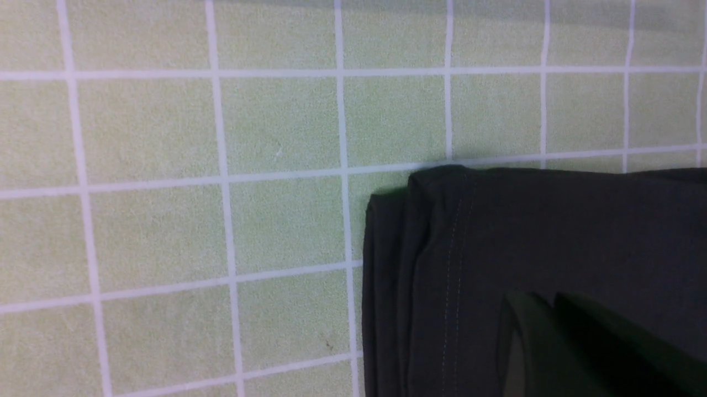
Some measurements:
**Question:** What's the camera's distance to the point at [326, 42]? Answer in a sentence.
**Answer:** From the lens, the point at [326, 42] is about 19.6 centimeters away.

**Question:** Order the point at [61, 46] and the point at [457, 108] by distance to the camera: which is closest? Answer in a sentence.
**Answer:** Measured from the camera, the closer of the point at [61, 46] and the point at [457, 108] is the point at [61, 46].

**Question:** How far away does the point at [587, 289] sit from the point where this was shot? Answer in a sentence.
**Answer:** Seen from the camera, the point at [587, 289] lies at a depth of 24.4 centimeters.

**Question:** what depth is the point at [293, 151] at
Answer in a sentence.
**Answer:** The point at [293, 151] appears at a camera distance of 19.7 centimeters.

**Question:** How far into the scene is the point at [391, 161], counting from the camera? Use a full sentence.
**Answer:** The distance between the camera and the point at [391, 161] comes out to 21.0 centimeters.

